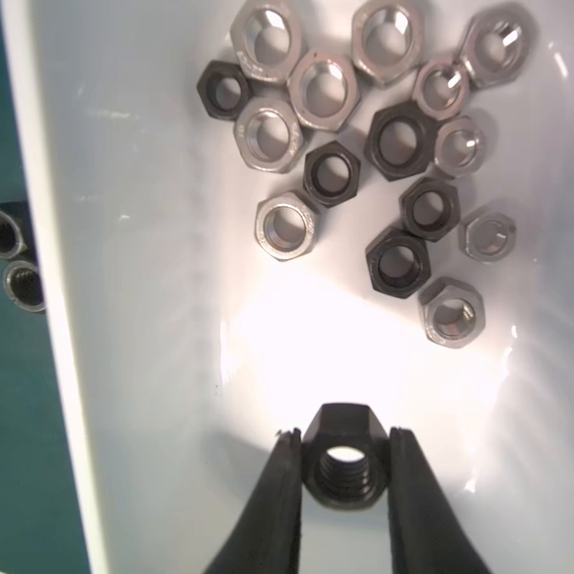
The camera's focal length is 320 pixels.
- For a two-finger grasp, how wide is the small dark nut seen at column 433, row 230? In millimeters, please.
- 23 mm
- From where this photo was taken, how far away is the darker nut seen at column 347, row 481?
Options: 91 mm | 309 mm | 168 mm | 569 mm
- 91 mm
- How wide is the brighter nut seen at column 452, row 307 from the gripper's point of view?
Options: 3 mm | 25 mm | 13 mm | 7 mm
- 25 mm
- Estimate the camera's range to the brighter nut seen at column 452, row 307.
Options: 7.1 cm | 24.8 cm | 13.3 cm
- 13.3 cm
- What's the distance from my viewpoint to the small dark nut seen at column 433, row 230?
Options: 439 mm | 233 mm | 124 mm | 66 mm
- 124 mm
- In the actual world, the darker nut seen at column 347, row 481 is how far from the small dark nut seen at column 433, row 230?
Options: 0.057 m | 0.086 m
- 0.086 m
